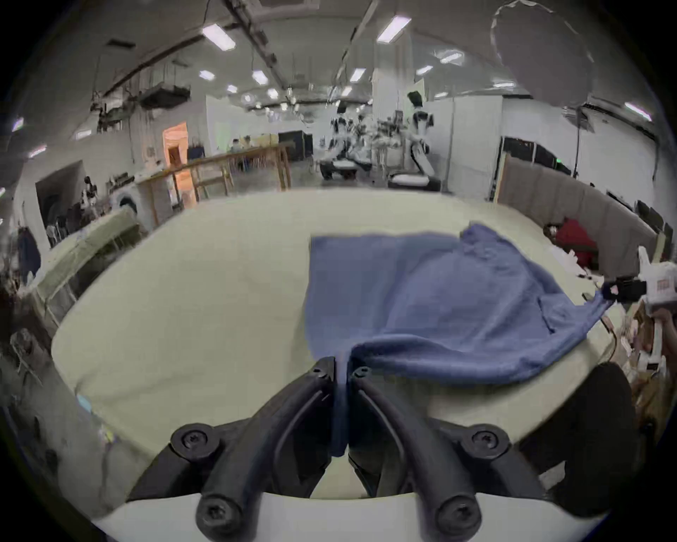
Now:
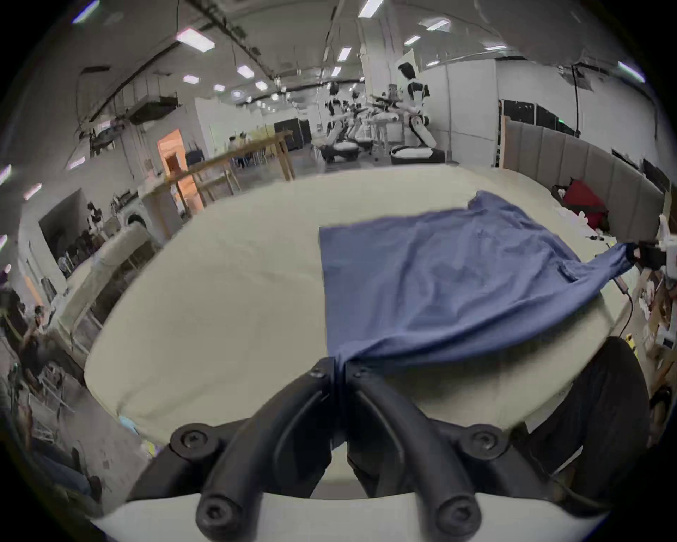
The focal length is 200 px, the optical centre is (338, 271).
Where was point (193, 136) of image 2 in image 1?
[198, 132]
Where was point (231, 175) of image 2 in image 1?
[228, 176]
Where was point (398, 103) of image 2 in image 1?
[402, 129]
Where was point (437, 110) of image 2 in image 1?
[439, 140]
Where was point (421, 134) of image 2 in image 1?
[420, 162]
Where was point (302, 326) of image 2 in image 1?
[283, 330]
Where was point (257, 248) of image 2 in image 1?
[245, 248]
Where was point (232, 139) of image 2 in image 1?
[235, 141]
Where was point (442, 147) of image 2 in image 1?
[439, 176]
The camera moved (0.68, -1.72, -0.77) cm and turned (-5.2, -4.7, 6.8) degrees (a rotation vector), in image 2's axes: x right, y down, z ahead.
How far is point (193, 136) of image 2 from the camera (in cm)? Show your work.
Match in image 1: (198, 132)
Lens distortion: too large to triangulate
Depth by eye ≈ 436.1 cm
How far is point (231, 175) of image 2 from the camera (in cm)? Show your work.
Match in image 1: (228, 176)
Lens distortion: too large to triangulate
Depth by eye ≈ 257.6 cm
